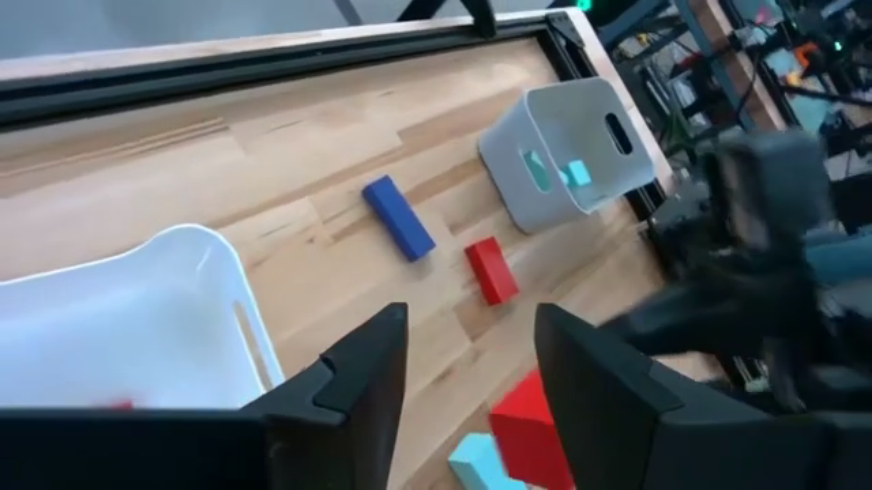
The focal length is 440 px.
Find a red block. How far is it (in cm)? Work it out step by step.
Location: (488, 264)
Opposite edges: (479, 242), (504, 301)
Size in the image = sqrt((504 - 479)^2 + (301 - 242)^2) = 64 px
Real size ≈ 6.0 cm
Depth = focal length * real size / size in the image = 440 * 6.0 / 64 = 41.2 cm
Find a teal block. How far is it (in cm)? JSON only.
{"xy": [473, 460], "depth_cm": 32.9}
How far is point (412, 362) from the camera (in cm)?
35.7
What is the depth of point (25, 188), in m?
0.248
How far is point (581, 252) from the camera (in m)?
0.533
